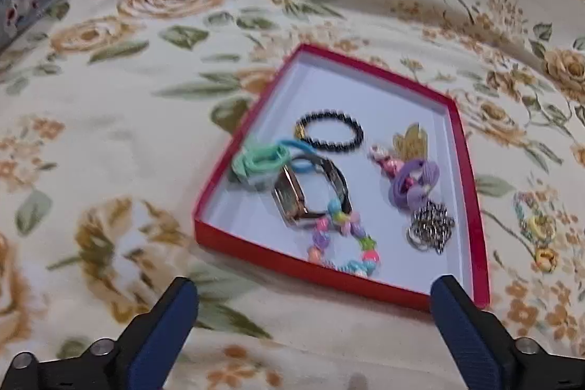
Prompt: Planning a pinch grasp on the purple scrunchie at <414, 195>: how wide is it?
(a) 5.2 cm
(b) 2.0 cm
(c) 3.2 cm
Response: (c)

